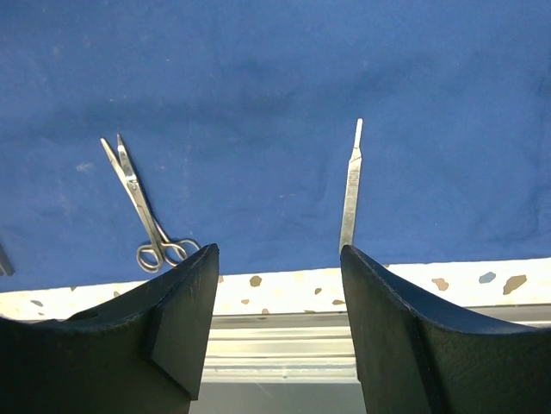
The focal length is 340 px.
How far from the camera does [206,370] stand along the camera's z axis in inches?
16.53

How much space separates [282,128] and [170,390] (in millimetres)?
209

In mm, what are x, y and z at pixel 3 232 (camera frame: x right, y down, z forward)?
(-290, 21, 347)

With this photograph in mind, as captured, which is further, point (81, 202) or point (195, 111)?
point (81, 202)

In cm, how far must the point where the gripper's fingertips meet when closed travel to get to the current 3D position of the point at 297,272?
19.1

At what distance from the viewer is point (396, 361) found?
78 mm

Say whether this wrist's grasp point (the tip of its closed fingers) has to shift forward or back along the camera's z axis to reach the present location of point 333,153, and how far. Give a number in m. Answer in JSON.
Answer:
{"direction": "forward", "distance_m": 0.118}

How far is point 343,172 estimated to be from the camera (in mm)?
275

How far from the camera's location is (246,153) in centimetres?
27.5

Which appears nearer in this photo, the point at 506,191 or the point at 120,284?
the point at 506,191

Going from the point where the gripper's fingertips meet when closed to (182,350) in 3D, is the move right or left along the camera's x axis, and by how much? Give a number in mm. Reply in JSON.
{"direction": "left", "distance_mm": 27}

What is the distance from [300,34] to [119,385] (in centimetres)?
22.9

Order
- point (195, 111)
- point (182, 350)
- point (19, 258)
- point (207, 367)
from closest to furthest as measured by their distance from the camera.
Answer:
point (182, 350), point (195, 111), point (19, 258), point (207, 367)

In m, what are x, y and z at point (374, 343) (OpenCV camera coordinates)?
(0.026, 0.037, 0.096)

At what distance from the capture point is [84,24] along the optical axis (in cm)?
24.0

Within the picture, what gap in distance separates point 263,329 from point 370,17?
0.313 metres

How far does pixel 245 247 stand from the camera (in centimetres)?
32.2

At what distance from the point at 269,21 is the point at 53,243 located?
30.5cm

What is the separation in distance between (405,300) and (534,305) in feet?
1.070

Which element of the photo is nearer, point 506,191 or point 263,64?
point 263,64

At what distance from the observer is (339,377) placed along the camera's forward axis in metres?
0.398

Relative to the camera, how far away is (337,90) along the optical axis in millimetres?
243

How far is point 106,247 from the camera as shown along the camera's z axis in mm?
342

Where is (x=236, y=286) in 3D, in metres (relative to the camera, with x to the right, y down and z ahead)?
(-0.048, 0.077, 0.354)

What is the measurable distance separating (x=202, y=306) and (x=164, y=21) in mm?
208

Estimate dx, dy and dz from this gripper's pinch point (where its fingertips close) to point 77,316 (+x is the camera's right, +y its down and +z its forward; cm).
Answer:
(-4.3, 0.5, -7.6)

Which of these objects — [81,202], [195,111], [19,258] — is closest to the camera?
[195,111]
